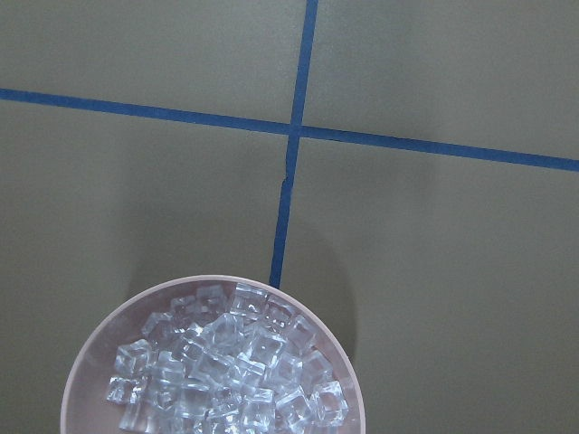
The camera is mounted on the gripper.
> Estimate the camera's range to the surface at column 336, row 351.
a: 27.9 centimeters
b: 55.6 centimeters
a
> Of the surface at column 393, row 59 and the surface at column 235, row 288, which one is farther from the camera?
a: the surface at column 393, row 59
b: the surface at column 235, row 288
a
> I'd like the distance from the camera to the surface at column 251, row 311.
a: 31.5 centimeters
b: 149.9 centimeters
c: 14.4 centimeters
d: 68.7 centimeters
a
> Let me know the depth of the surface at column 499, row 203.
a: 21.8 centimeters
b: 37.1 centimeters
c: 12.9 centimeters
b
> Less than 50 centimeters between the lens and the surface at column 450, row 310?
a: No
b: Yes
b
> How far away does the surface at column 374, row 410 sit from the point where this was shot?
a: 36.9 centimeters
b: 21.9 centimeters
a
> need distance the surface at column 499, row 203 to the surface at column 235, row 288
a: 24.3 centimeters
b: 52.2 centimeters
a
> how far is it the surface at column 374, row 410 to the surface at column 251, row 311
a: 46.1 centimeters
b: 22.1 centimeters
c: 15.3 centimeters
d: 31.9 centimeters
c
